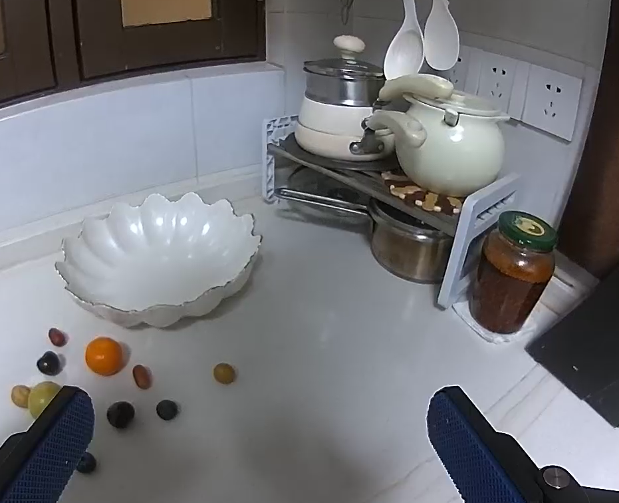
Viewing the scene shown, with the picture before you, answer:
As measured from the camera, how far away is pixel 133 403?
38.2cm

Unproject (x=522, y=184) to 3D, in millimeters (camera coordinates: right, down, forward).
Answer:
(330, -103, 564)

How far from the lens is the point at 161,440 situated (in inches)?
13.80

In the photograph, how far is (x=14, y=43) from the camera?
46.7 cm

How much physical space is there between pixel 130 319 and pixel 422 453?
0.347m

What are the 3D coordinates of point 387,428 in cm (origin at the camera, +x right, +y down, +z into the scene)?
(8.3, 17.8, 38.4)

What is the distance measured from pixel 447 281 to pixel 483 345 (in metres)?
0.098

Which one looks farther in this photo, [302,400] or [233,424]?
[302,400]

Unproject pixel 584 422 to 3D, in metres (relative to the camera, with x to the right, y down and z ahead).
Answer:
(0.342, 0.199, 0.384)

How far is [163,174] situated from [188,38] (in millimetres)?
257

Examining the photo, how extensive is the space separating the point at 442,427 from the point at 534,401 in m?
0.413

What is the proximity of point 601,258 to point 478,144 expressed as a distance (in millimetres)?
231

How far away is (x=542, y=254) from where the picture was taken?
1.454 ft

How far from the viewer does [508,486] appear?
68 mm

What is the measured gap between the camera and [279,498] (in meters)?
0.313

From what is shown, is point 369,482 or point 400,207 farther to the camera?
point 400,207

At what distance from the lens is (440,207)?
1.685 feet

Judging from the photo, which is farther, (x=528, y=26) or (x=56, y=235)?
(x=56, y=235)

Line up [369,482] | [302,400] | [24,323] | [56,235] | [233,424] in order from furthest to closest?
[56,235], [24,323], [302,400], [233,424], [369,482]

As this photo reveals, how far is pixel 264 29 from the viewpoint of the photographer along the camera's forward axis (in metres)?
0.720

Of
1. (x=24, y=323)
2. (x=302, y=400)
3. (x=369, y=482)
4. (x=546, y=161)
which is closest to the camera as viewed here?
(x=369, y=482)

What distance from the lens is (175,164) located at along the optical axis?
68.7cm

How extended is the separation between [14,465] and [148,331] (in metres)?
0.439
